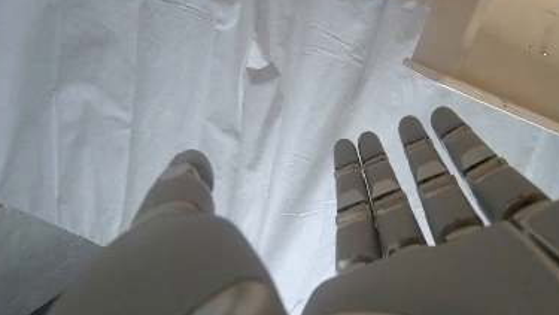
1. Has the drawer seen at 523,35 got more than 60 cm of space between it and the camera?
no
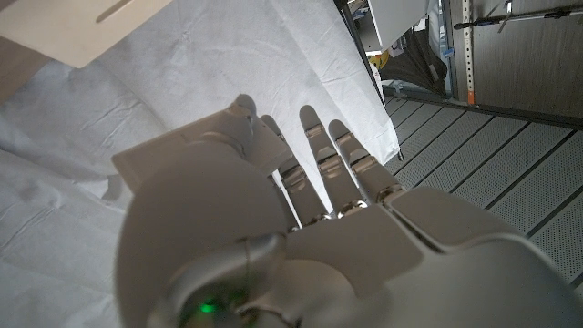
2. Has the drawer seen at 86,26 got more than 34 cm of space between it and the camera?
no
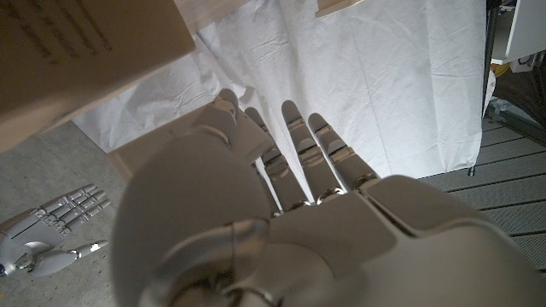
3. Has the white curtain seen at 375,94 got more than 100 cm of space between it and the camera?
no
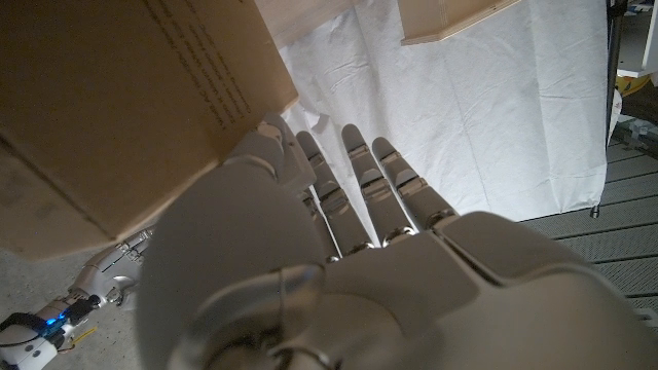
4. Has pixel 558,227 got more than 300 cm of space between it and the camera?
no
